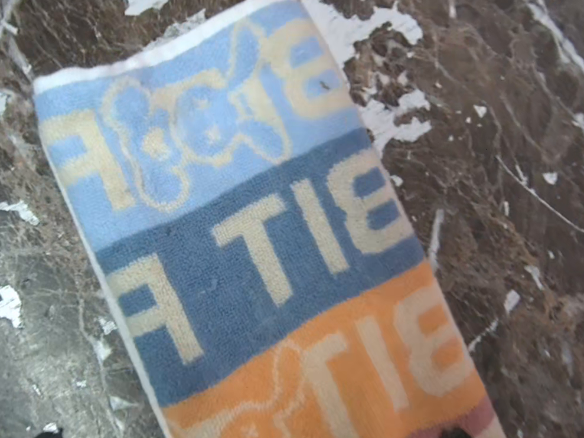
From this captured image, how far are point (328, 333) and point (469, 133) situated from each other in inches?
5.09

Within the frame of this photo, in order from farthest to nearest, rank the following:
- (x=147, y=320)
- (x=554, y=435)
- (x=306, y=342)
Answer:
(x=554, y=435)
(x=306, y=342)
(x=147, y=320)

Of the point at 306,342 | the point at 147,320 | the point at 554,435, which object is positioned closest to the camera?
the point at 147,320

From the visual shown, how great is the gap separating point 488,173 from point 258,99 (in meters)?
0.131

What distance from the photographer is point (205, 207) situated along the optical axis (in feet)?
0.557

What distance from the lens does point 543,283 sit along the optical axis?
8.90 inches

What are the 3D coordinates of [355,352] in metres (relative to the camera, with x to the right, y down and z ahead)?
(0.027, 0.054, 0.175)

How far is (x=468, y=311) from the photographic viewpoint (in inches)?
8.40

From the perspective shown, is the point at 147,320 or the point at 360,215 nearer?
the point at 147,320

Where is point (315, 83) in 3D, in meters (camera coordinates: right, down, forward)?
(0.009, -0.056, 0.179)

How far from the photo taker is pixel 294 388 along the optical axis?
0.168 metres

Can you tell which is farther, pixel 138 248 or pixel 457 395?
pixel 457 395

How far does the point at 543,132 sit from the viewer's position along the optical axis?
0.776 feet

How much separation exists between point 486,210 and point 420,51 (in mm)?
87

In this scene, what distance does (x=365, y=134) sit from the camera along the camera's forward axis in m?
0.186

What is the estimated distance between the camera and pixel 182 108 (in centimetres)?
17.4

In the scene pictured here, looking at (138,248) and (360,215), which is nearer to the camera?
(138,248)

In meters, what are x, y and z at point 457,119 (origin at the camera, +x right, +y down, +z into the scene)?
(0.087, -0.050, 0.224)

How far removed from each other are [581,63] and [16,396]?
13.13 inches

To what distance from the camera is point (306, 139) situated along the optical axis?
17.8 cm

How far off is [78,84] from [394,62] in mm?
156

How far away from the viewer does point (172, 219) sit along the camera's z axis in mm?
162

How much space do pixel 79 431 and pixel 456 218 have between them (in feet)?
0.669
